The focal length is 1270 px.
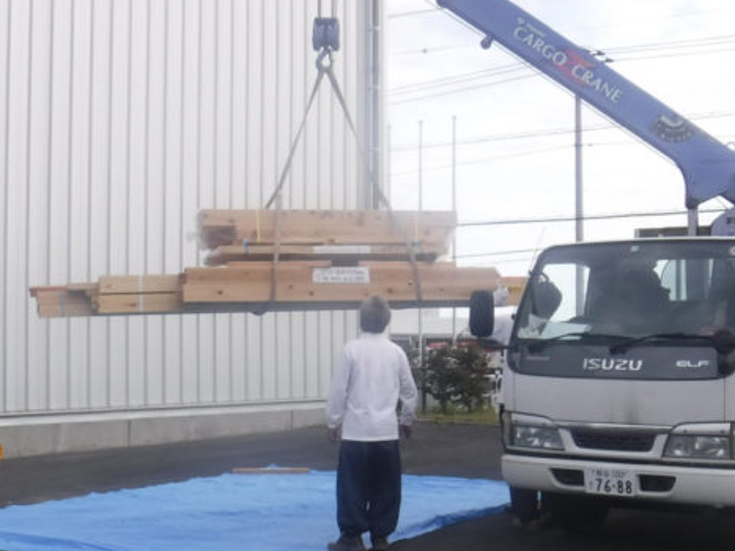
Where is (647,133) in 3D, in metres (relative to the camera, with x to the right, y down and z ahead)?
(2.47, -1.26, 11.33)

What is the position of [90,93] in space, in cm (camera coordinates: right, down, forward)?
(-380, -249, 1737)

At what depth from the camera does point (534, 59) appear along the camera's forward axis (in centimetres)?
1192

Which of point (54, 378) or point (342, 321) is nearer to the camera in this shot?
point (54, 378)

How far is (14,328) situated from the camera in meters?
16.4

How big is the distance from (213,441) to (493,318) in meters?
9.47

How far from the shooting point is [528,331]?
380 inches

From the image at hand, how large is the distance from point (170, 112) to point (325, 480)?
23.4 ft

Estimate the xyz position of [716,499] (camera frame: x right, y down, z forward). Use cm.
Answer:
(235, 151, 862)

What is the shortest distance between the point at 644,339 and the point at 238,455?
28.6 ft

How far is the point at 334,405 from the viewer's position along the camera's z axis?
30.4 ft

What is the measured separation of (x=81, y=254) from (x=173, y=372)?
235 centimetres

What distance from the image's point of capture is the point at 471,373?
23.2 m

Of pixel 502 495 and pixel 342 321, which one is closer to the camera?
pixel 502 495

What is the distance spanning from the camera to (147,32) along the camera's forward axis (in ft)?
59.4

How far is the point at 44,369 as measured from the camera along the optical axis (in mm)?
16733

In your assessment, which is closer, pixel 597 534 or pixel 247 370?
pixel 597 534

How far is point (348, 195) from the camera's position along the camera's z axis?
67.3 feet

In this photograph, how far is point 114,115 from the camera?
1764 centimetres

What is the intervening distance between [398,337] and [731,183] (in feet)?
93.0

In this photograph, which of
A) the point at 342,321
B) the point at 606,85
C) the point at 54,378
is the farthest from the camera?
the point at 342,321

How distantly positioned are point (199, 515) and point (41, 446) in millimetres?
6425

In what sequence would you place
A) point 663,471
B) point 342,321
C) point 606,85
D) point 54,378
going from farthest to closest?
point 342,321, point 54,378, point 606,85, point 663,471
